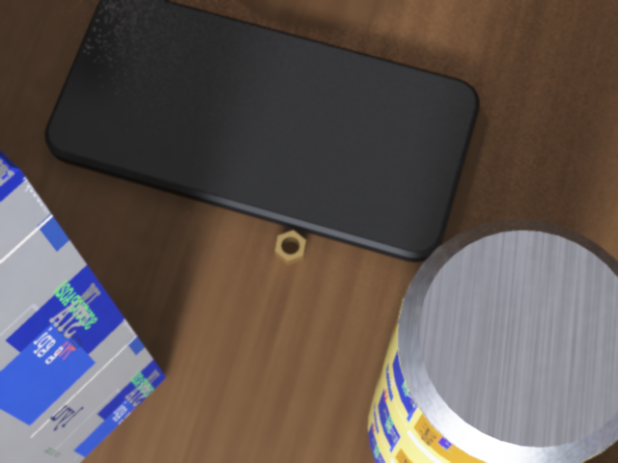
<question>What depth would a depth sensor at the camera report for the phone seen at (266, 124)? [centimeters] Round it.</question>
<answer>approx. 37 cm</answer>
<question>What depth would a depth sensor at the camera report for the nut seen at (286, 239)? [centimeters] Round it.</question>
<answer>approx. 36 cm</answer>
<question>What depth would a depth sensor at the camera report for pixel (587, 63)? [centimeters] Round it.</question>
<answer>approx. 38 cm</answer>
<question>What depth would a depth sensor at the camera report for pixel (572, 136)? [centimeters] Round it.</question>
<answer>approx. 37 cm</answer>
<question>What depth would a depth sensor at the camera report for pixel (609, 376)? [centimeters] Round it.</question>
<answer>approx. 21 cm</answer>
